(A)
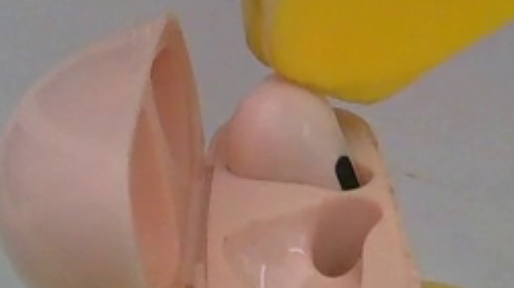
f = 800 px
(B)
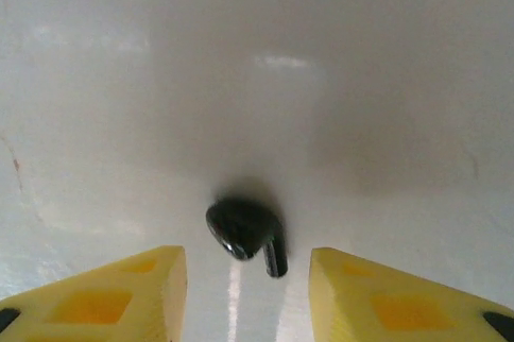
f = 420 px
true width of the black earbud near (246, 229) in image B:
1.5 centimetres
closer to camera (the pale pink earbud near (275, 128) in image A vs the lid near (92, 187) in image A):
The lid
